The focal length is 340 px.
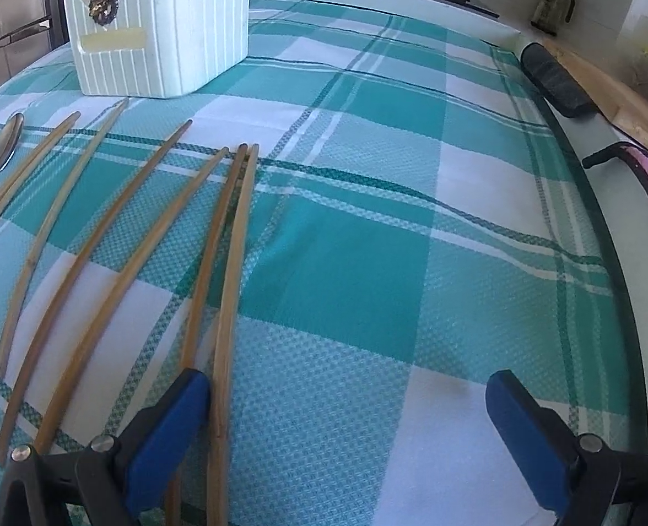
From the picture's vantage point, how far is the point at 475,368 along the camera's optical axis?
0.122 meters

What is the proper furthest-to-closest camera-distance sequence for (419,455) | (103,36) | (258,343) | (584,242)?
1. (103,36)
2. (584,242)
3. (258,343)
4. (419,455)

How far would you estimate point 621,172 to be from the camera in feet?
0.494

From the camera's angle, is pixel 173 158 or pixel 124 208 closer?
pixel 124 208

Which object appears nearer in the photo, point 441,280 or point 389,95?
point 441,280

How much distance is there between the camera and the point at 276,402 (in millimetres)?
111

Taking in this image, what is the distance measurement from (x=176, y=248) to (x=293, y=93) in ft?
0.552

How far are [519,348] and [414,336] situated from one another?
50 mm

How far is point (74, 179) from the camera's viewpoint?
6.71 inches

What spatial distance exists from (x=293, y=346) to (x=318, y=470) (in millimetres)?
47

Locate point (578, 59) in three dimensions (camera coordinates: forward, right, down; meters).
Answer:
(0.282, 0.318, -0.267)

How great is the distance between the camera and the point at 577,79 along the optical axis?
0.234 m

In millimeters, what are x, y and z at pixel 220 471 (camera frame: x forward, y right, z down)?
(92, -35, 68)

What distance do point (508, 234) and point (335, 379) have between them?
0.412 ft

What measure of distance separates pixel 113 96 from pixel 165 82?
7.2 cm

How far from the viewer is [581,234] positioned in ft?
0.569

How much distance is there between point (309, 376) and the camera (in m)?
0.118

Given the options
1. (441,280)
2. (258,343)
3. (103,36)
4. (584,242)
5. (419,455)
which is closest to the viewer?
(419,455)

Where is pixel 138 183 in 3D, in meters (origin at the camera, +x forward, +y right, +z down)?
(0.172, -0.108, -0.046)

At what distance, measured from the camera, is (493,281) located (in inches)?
5.85

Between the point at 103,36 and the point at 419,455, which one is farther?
the point at 103,36

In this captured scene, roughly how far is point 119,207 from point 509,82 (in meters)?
0.445

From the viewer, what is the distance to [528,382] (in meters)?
0.117
